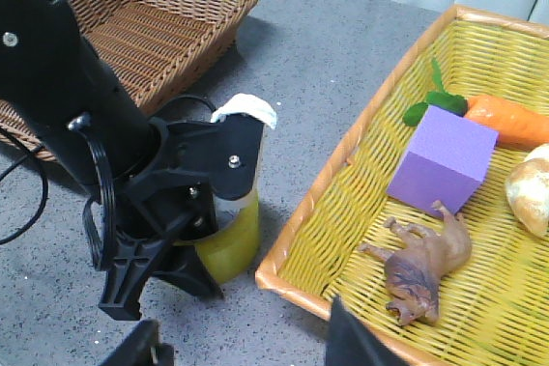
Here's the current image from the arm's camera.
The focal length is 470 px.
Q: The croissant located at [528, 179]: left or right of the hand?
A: Right.
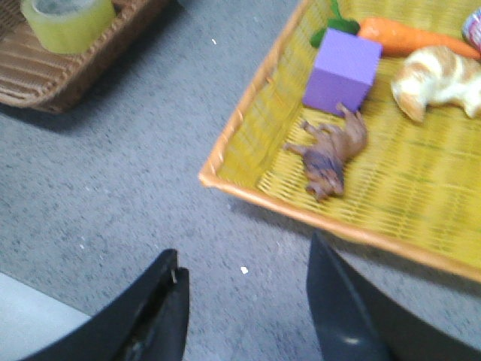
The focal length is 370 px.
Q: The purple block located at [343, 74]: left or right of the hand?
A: Right.
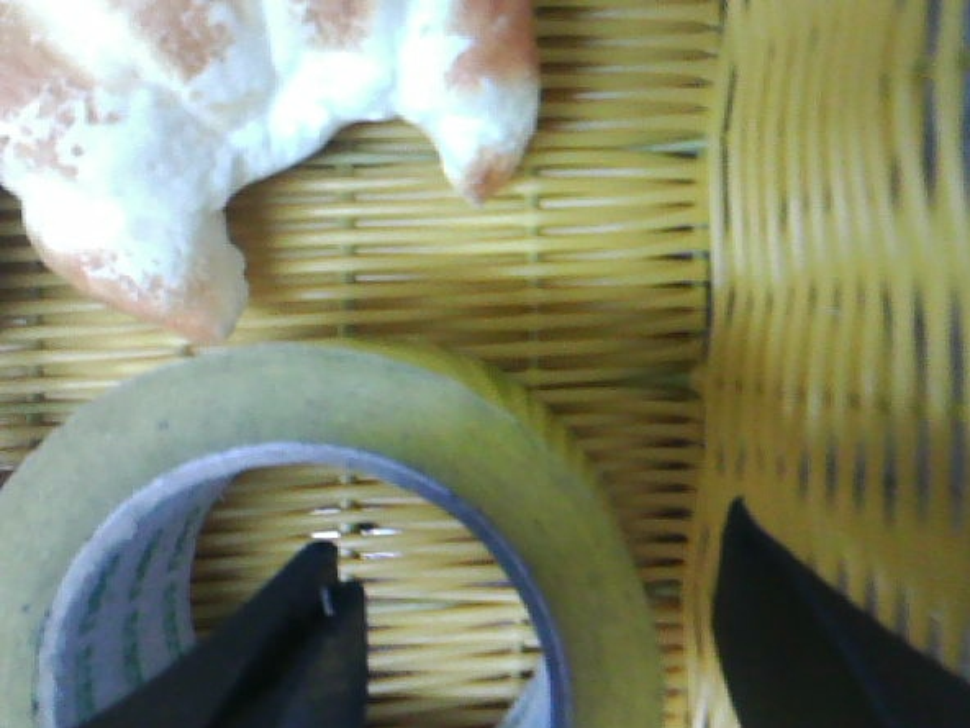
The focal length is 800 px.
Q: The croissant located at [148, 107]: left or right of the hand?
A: Left.
